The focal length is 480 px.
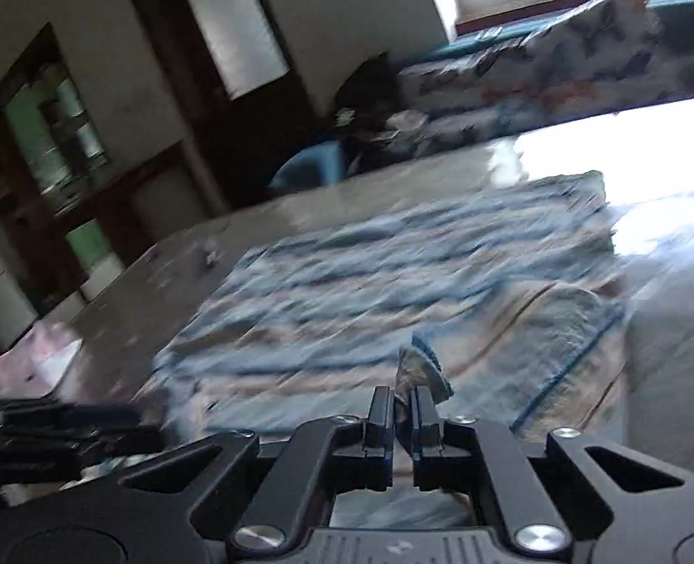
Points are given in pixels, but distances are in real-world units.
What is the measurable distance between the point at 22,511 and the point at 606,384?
23.5 cm

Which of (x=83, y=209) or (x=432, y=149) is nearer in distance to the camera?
(x=432, y=149)

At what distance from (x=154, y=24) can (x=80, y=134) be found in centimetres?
115.7

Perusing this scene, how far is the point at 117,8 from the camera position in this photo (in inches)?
92.92

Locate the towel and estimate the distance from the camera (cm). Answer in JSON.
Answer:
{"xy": [400, 255], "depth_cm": 43.1}

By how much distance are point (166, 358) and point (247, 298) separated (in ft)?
0.35

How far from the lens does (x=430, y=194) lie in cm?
52.8

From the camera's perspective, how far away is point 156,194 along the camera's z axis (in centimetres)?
306.6

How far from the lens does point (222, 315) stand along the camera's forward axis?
473mm

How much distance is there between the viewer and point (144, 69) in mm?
2567

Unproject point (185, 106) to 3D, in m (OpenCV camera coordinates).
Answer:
(-1.006, -1.059, 2.670)

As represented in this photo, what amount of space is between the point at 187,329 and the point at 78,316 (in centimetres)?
41.8

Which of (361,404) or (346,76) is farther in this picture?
(346,76)

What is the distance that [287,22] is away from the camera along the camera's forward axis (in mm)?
2118

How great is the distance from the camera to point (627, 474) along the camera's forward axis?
0.221 ft

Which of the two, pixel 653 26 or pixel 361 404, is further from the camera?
pixel 653 26

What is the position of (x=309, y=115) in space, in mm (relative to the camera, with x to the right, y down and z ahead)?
(-211, -876, 2421)

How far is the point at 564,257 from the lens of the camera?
310mm
